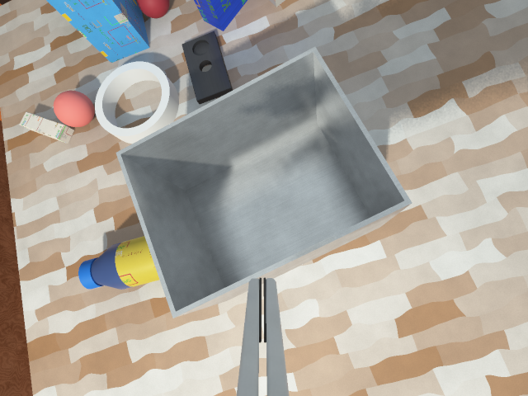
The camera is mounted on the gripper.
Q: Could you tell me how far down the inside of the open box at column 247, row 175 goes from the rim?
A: 11.7cm
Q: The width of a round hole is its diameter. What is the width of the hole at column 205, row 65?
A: 1.6cm
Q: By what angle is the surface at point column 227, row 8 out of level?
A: 90°
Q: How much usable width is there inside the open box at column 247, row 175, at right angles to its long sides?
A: 12.4cm
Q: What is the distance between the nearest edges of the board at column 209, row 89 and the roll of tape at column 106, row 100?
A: 2.2cm
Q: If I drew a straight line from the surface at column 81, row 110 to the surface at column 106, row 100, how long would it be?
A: 3.1cm
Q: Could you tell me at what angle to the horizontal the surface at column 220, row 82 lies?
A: 0°
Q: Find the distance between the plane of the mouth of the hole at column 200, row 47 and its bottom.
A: 0.4cm
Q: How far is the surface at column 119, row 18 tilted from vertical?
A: 0°
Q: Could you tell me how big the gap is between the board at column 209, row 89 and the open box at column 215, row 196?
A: 8.2cm
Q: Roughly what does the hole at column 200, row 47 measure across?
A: 2.2cm
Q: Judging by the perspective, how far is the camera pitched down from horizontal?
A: 74°
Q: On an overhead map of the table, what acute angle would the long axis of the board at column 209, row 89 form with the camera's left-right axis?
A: 73°
